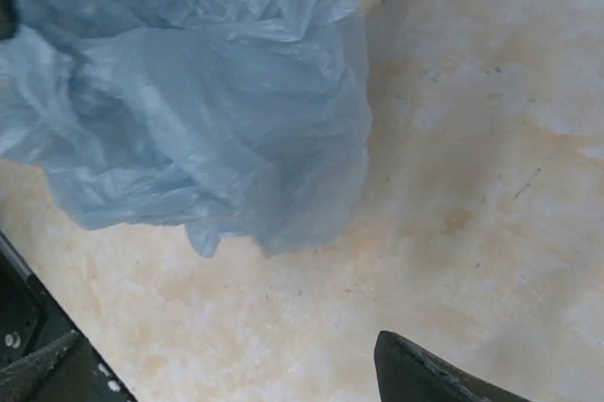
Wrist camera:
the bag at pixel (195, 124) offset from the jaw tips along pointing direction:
4 centimeters
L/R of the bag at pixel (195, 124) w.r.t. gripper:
left
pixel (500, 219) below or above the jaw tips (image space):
above
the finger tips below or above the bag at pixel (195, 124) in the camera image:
below
